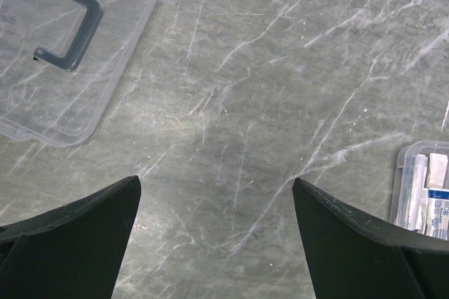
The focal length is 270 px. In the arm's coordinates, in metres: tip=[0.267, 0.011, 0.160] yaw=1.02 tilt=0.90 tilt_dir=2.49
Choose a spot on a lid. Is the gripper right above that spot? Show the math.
Lid: at (58, 52)
Where the gripper would land: (204, 169)
Offset right in the picture ≈ -0.153 m
Offset up in the picture ≈ 0.121 m
Picture right, in the arm's axes = (cos(yaw), sin(yaw)) = (cos(1.02), sin(1.02)) = (0.523, 0.852)
Picture up, in the arm's axes = (-sin(yaw), cos(yaw)) = (-0.852, 0.523)
Move = offset right × picture right + offset up × picture up = -0.153 × (0.523, 0.852) + 0.121 × (-0.852, 0.523) = (-0.183, -0.067) m
Target = tip + move = (0.267, 0.011) + (-0.183, -0.067) = (0.084, -0.056) m
Distance to move = √((-0.183)² + (-0.067)²) = 0.195 m
Lined up (within 0.02 m)? 0.195 ≥ 0.02, so no
